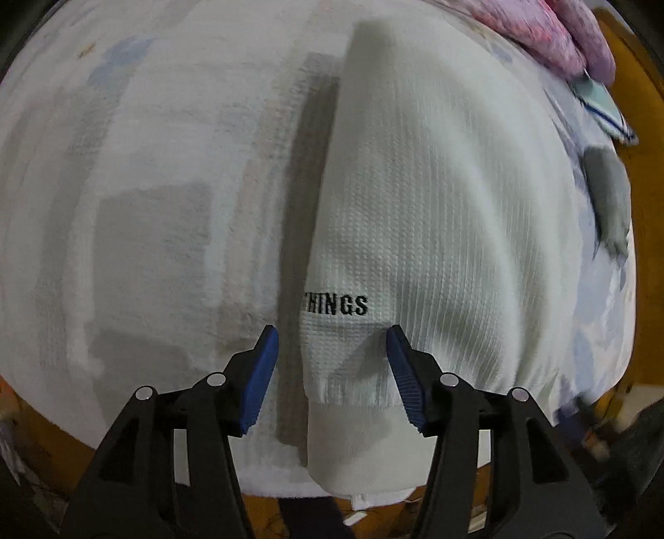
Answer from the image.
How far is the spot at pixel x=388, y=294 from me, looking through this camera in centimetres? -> 11.8 centimeters
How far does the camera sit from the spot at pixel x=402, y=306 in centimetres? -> 11.9 centimeters
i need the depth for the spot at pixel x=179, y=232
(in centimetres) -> 13.6 centimeters
